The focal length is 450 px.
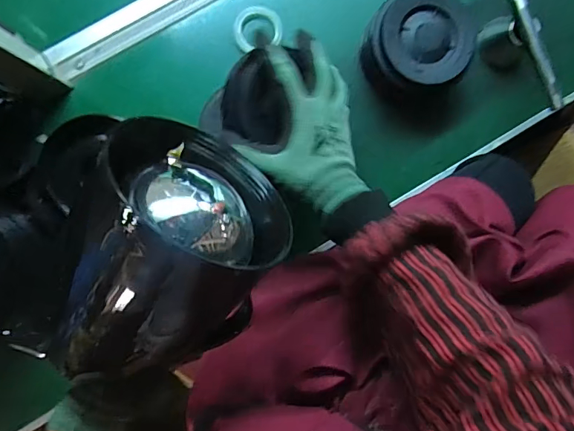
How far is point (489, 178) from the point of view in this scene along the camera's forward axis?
53.1 centimetres

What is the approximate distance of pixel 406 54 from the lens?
496 millimetres

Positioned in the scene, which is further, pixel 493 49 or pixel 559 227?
pixel 493 49

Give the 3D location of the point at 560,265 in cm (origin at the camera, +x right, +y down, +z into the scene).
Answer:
(28.0, 5.1, 45.2)

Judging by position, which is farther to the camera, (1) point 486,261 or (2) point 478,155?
(2) point 478,155

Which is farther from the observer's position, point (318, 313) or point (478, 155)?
point (478, 155)

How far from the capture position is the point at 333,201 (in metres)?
0.39

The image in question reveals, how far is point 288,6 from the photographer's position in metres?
0.52

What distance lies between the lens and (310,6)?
1.728ft

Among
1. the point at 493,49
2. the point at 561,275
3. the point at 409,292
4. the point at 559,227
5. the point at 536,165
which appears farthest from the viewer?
the point at 536,165

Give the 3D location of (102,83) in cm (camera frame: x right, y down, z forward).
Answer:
(-21.5, -15.4, 52.9)

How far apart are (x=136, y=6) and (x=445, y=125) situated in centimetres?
39.9

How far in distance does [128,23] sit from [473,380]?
50.9 cm

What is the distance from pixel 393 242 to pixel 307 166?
10.5cm

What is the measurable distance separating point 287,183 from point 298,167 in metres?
0.02

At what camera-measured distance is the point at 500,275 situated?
0.48m

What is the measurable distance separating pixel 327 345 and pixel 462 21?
38.1 centimetres

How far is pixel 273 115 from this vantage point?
1.407 feet

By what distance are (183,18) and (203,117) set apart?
0.12 metres

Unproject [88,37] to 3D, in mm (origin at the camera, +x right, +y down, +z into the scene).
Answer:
(-227, -204, 522)

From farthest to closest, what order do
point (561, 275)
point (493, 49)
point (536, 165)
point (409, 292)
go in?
point (536, 165)
point (493, 49)
point (561, 275)
point (409, 292)

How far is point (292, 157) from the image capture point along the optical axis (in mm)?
402

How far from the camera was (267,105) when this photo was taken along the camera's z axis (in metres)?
0.43
